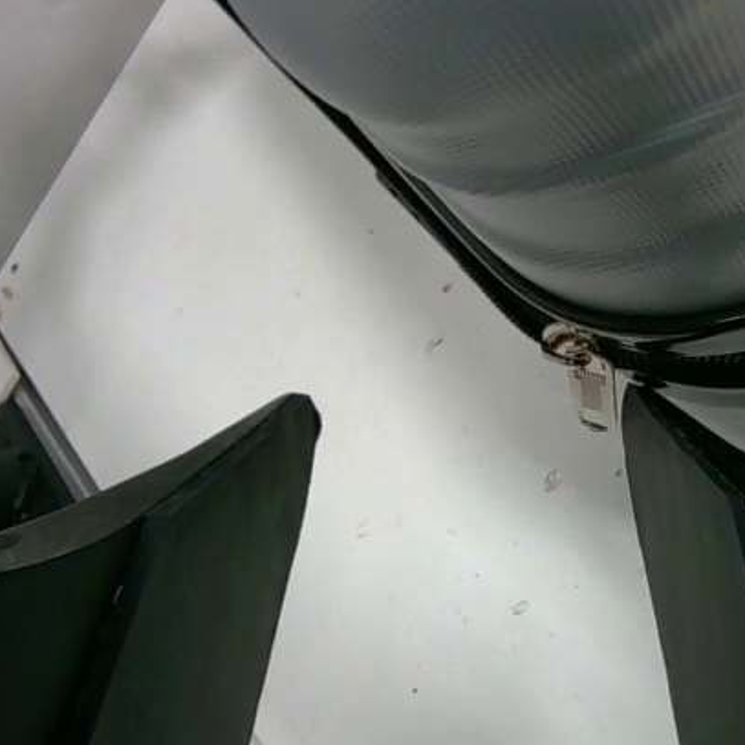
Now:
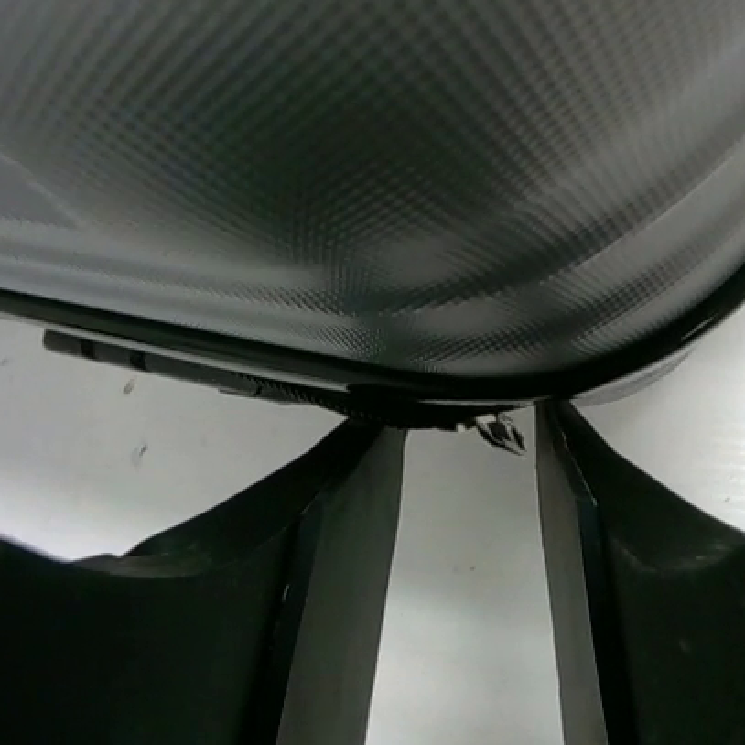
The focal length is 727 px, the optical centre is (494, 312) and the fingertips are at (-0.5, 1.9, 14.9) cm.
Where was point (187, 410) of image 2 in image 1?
[482, 324]
